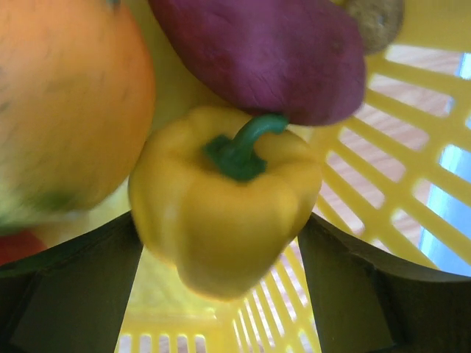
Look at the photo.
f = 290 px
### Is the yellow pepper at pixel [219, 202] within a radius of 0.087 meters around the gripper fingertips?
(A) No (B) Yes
(B)

